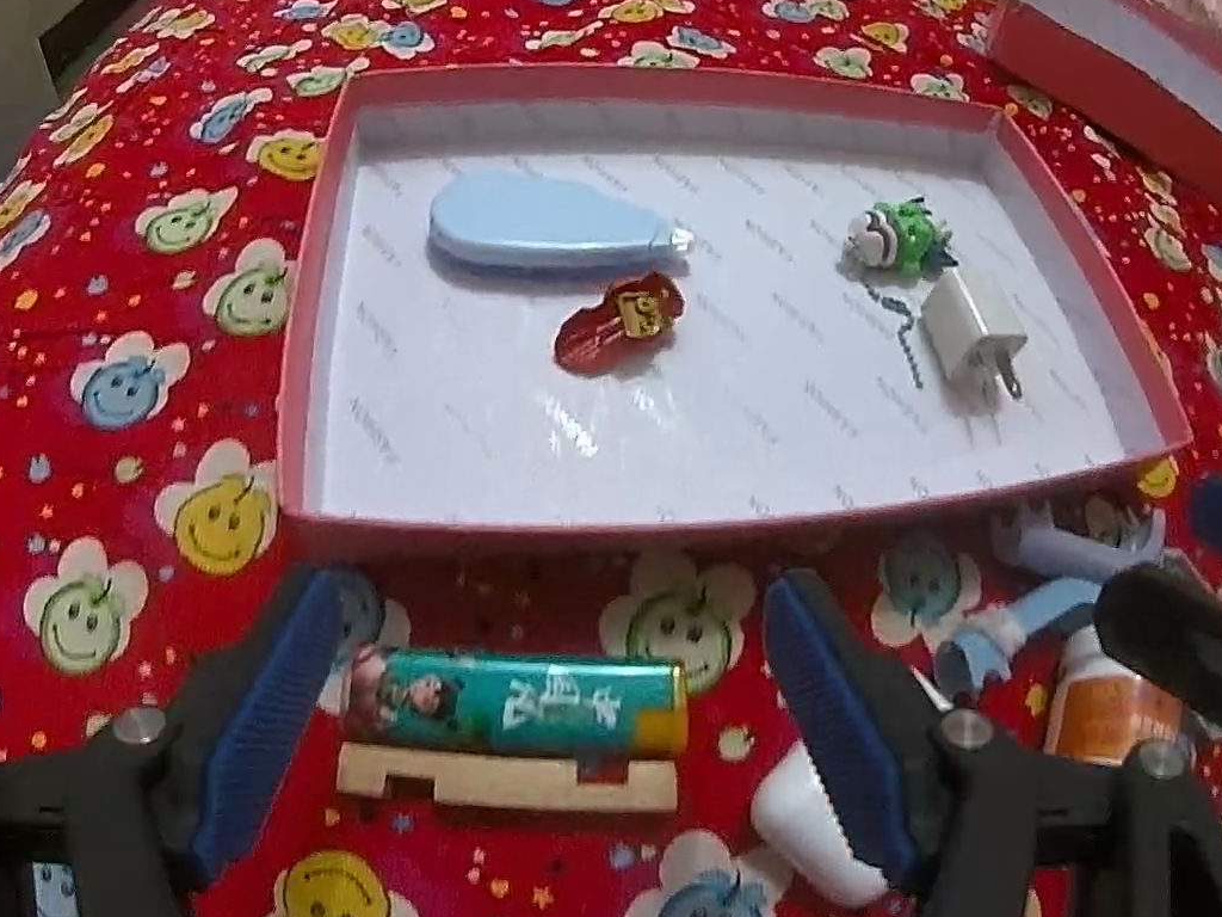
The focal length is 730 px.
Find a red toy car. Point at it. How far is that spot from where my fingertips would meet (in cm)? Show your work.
Where the fingertips would meet: at (546, 578), depth ≈ 13.1 cm
Red toy car: at (622, 326), depth ≈ 20.6 cm
Ahead = object depth - fingertip depth = 20.6 - 13.1 = 7.5 cm
Right of the fingertips ≈ 2.1 cm
Down from the fingertips ≈ -5.2 cm
Total distance = sqrt(ahead^2 + right^2 + down^2) = sqrt(7.5^2 + 2.1^2 + (-5.2)^2) = 9.4 cm
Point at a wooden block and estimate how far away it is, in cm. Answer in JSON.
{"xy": [506, 779], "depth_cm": 14.5}
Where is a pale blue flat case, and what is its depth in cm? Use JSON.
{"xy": [542, 222], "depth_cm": 22.7}
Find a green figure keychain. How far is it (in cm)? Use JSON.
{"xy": [894, 239], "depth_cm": 23.0}
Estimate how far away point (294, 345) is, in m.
0.18
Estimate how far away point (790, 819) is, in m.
0.13
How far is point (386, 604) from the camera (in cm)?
17.4
